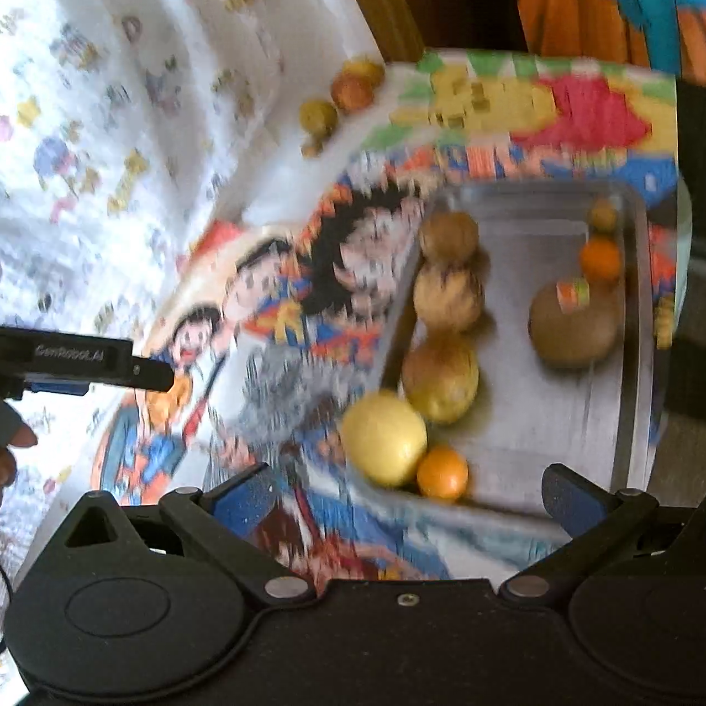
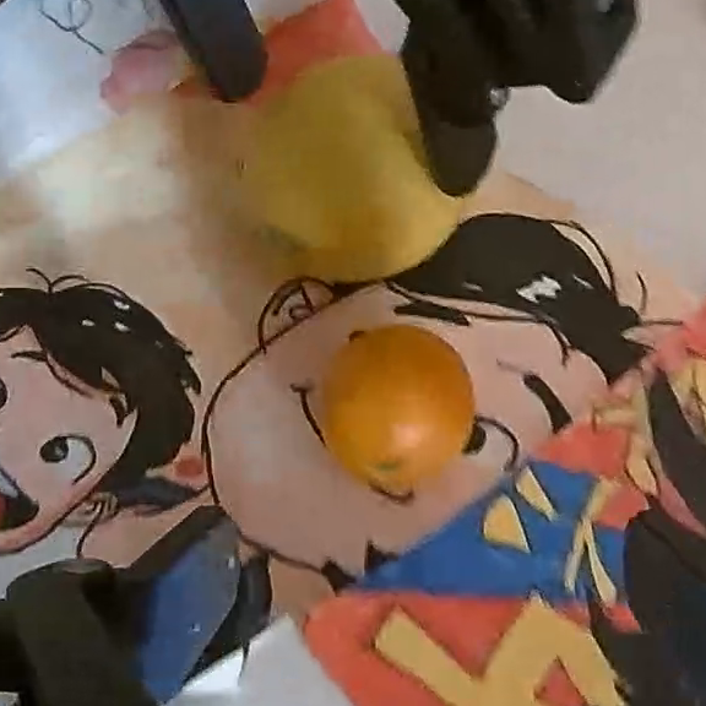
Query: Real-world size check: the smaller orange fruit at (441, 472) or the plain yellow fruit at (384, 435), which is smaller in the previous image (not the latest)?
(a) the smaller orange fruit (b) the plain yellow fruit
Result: (a) the smaller orange fruit
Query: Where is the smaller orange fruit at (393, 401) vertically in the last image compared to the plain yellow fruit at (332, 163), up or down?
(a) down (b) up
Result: (a) down
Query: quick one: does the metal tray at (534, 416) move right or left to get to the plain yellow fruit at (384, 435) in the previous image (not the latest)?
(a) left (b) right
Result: (a) left
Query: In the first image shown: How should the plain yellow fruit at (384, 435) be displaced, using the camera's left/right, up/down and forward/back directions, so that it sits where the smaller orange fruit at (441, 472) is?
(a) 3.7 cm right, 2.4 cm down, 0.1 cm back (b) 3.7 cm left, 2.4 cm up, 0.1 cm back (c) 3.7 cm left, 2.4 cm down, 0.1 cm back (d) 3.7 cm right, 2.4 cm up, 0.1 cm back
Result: (a) 3.7 cm right, 2.4 cm down, 0.1 cm back
